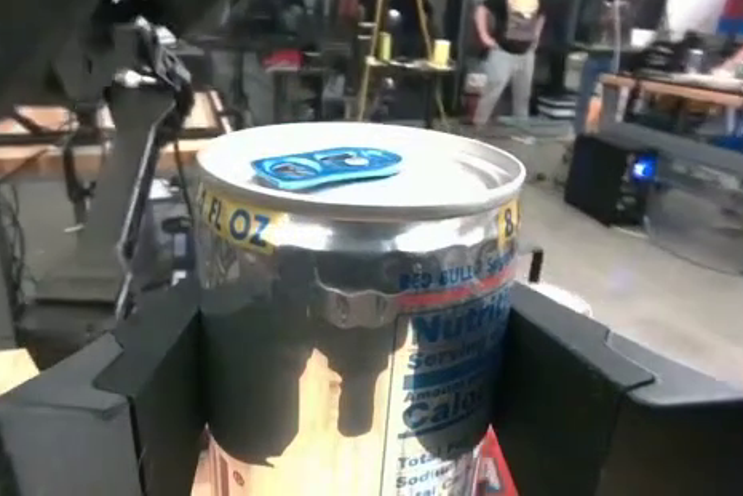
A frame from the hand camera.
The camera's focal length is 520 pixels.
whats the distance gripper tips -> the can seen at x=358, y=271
~4.5 cm
